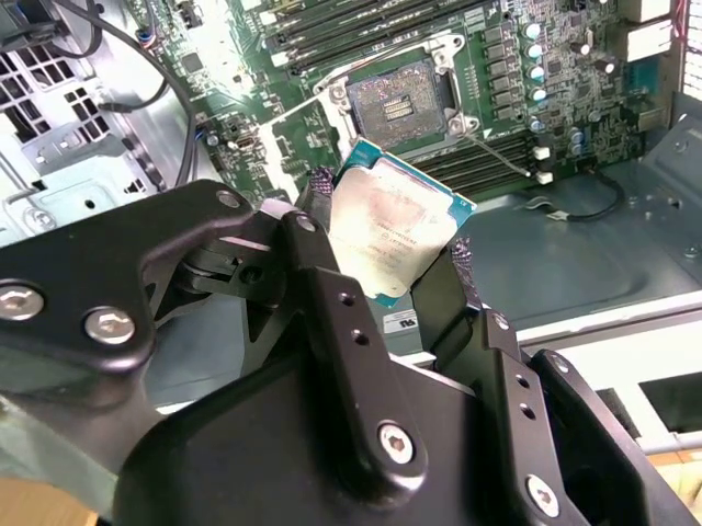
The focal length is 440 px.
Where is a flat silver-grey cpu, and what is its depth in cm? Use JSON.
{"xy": [400, 236], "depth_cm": 14.4}
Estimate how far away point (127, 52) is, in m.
0.297
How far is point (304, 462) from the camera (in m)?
0.060
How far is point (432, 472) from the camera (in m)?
0.067
